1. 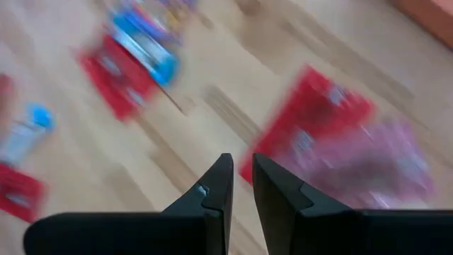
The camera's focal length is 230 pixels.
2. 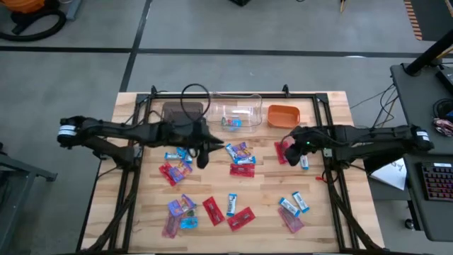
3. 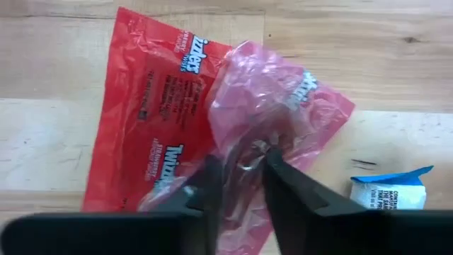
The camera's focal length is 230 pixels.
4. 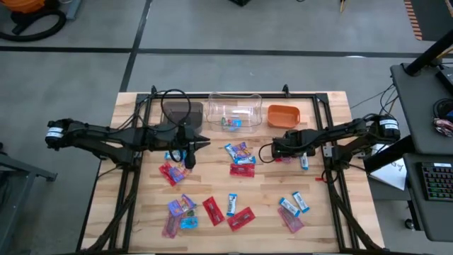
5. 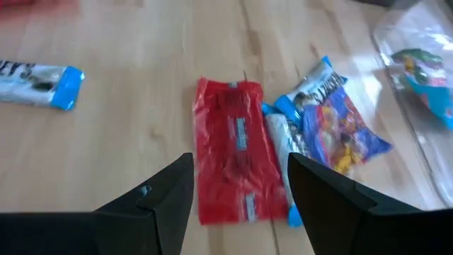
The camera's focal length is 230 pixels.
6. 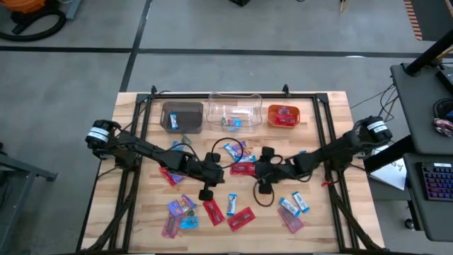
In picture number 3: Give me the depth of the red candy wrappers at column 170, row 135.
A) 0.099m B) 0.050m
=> A
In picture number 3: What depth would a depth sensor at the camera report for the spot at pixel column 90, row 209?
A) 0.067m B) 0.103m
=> B
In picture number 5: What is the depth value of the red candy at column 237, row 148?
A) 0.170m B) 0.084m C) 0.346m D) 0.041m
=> A
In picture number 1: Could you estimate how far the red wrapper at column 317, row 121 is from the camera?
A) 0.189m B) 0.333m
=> A
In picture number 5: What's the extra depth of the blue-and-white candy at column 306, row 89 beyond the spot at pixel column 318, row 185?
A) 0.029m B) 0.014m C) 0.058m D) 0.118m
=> D
